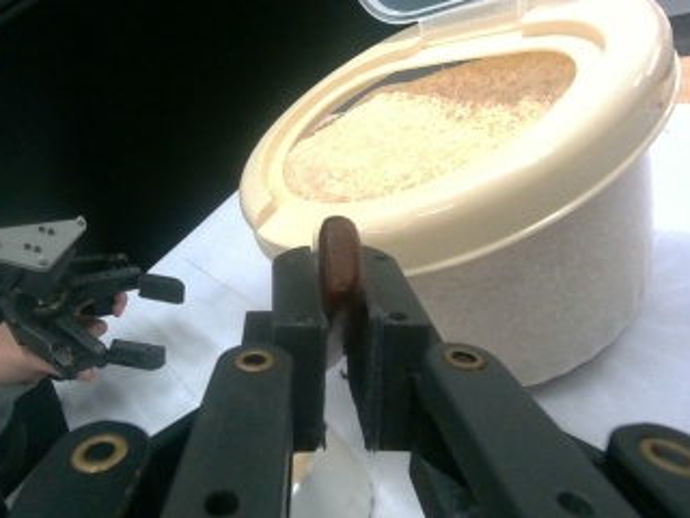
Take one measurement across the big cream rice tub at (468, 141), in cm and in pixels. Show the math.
True size ≈ 18.8 cm
Edges: (340, 68), (649, 223)
Apparent size = √((649 - 340)² + (223 - 68)²) = 346 px
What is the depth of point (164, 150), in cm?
125.8
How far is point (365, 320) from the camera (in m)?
0.082
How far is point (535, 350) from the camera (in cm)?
21.2
